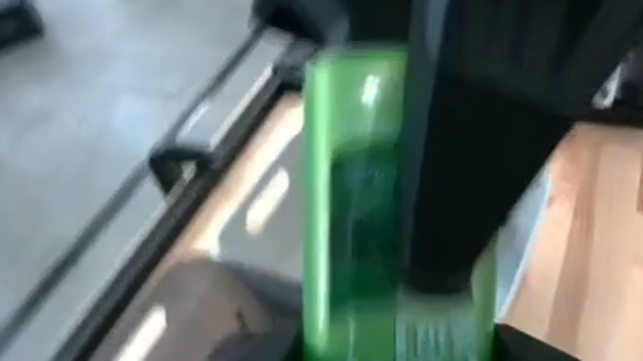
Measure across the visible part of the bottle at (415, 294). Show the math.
Real size ≈ 3.4 cm
Edge pixels: (304, 293), (494, 295)
Apparent size = √((494 - 304)² + (295 - 293)²) = 190 px
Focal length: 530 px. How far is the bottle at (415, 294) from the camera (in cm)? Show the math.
Distance from the camera = focal length × real size / apparent size = 530 × 3.4 / 190 = 9.5 cm
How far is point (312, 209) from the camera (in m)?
0.096
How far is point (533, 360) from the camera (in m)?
0.086
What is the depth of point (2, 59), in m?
2.906
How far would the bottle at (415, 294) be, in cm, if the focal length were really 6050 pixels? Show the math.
Distance from the camera = focal length × real size / apparent size = 6050 × 3.4 / 190 = 108.3 cm
